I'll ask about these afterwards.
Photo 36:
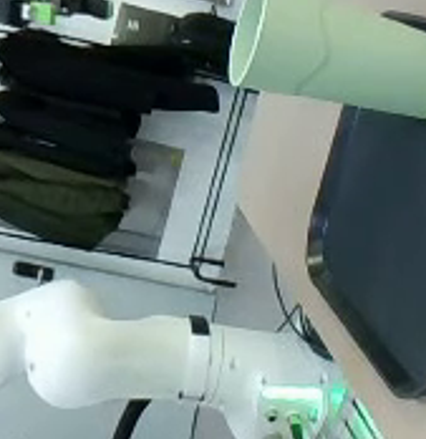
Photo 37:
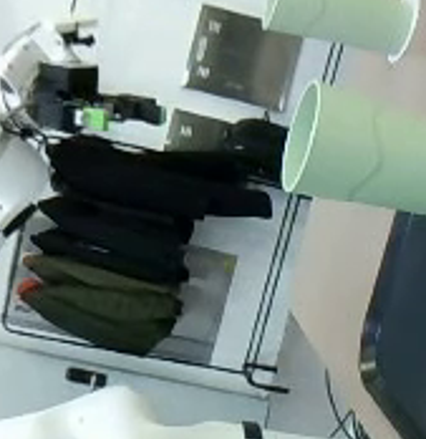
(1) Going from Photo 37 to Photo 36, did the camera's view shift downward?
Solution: Yes.
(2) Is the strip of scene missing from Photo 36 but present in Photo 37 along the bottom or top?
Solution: Top.
